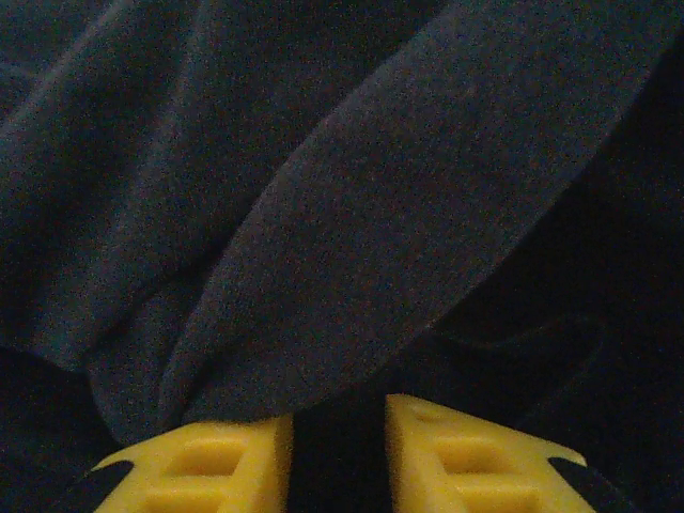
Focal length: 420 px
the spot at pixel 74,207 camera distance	0.101 m
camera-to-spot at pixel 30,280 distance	0.104 m
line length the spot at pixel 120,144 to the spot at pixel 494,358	0.105 m
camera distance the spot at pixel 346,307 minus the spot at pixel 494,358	-0.037 m
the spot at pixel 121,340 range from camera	0.099 m
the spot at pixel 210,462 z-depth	0.071 m
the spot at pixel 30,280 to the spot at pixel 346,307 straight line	0.086 m
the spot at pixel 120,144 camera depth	0.099 m
